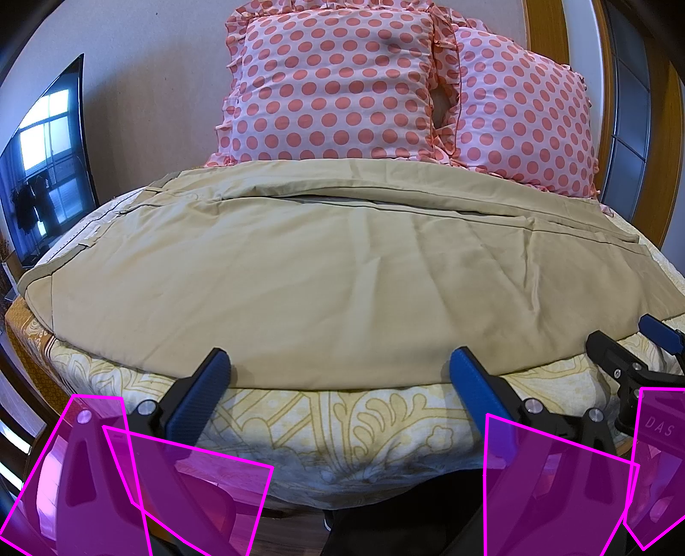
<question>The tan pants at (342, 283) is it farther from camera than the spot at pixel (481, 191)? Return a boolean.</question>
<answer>false</answer>
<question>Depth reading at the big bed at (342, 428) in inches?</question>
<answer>around 3.5 inches</answer>
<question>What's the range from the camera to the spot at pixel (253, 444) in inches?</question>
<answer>around 3.4 inches</answer>
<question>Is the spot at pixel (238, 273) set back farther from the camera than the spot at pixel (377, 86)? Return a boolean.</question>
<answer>false</answer>
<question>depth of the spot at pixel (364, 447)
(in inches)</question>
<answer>around 3.3 inches</answer>
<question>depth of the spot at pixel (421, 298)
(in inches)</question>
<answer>around 5.7 inches</answer>
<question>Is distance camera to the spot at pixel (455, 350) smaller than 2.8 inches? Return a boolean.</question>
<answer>false</answer>
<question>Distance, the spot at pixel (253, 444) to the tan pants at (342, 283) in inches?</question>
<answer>around 4.1 inches</answer>
